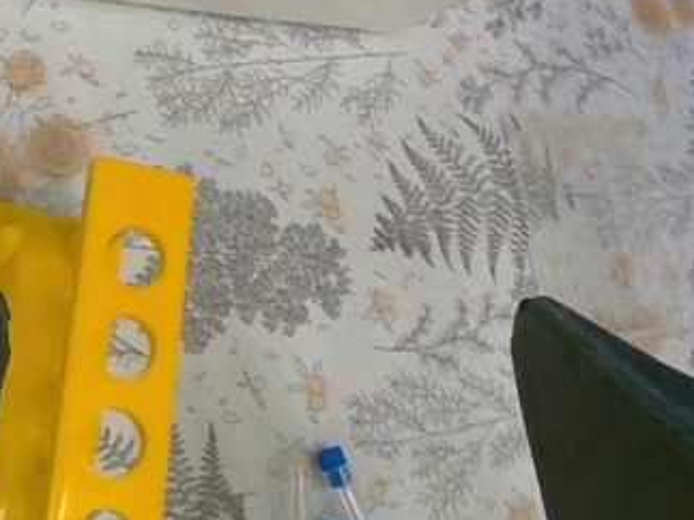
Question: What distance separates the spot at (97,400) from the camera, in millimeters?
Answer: About 300 millimeters

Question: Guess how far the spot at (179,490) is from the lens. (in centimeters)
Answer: About 40.2 centimeters

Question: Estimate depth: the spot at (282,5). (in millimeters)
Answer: About 461 millimeters

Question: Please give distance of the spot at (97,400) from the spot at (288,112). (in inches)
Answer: About 8.8 inches

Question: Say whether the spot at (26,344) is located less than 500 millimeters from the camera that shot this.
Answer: Yes

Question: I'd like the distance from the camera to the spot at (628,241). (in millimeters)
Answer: About 598 millimeters

